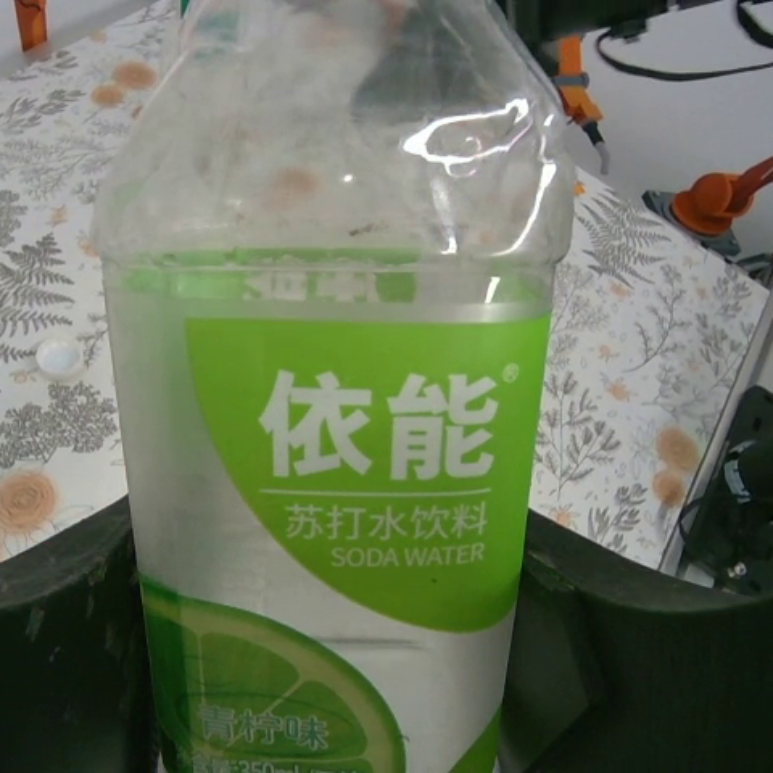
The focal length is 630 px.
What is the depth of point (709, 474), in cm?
52.3
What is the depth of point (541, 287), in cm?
7.3
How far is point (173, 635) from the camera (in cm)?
8.0
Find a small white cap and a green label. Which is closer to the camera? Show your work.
Small white cap: pixel (58, 355), depth ≈ 45.6 cm
Green label: pixel (374, 442), depth ≈ 6.9 cm
Compare the depths: 6.9 < 45.6
Closer: green label
